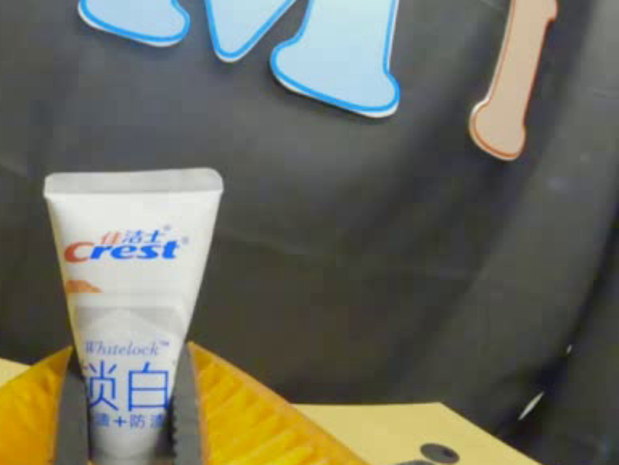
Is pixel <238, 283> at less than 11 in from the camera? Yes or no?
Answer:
no
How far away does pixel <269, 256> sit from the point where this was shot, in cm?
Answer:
roughly 64.4 cm
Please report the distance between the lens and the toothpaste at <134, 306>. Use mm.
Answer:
roughly 107 mm
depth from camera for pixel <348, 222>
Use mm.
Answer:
roughly 693 mm
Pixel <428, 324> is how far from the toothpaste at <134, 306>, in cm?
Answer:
roughly 75.4 cm
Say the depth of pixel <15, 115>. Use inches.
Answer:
roughly 18.6 in
